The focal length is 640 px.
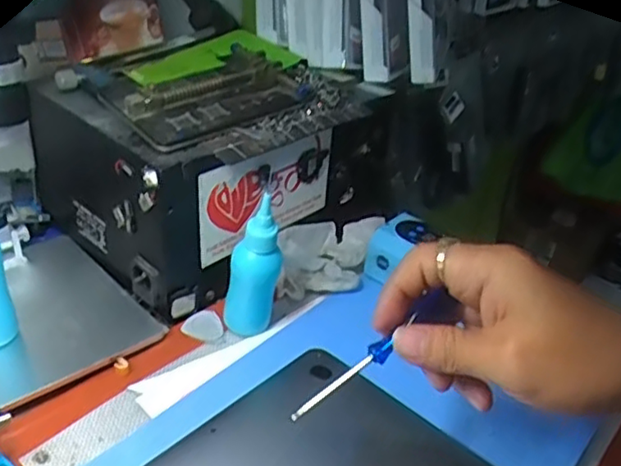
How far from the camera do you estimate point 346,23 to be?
535mm

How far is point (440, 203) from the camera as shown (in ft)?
2.888

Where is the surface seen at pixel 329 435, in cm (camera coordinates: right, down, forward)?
(1.1, 11.9, 37.8)

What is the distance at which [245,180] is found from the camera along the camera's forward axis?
0.462 meters

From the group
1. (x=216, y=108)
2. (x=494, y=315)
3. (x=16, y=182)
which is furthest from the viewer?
(x=16, y=182)

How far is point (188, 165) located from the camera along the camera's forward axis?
16.42 inches

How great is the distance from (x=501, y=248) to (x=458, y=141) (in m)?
0.497

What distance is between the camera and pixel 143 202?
1.404ft

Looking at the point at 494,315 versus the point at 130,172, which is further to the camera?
the point at 130,172

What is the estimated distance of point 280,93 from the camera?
486 millimetres

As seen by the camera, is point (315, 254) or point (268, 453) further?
point (315, 254)

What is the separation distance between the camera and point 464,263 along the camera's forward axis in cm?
31.0

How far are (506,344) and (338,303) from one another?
8.60 inches

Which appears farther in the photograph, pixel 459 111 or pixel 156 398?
pixel 459 111

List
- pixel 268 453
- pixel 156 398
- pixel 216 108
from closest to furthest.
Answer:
1. pixel 268 453
2. pixel 156 398
3. pixel 216 108

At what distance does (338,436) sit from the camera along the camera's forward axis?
1.246 ft

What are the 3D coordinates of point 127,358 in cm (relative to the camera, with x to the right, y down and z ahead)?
(-12.3, 8.5, 43.1)

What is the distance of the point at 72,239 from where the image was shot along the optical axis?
54.1cm

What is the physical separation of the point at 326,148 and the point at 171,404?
0.226 m

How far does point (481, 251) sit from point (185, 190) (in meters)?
0.204

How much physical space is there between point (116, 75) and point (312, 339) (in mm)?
245

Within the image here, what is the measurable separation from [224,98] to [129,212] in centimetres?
10.6

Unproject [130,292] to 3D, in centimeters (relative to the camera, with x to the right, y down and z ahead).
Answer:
(-13.5, 4.5, 48.3)
